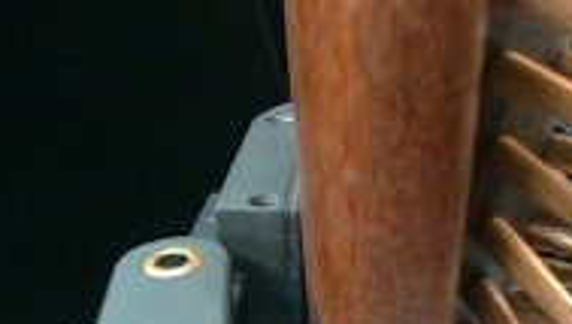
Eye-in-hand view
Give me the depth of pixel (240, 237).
That's 0.08 m.
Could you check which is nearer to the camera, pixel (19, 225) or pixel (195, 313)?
Should be pixel (195, 313).
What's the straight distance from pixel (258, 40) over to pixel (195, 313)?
Estimated: 1.35 m.
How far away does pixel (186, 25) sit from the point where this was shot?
It's 1.29 m away.
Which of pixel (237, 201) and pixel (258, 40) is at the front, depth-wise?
Pixel (237, 201) is in front.
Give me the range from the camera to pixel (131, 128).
It's 1.28 m away.
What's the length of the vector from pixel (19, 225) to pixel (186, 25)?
I'd say 0.46 m.
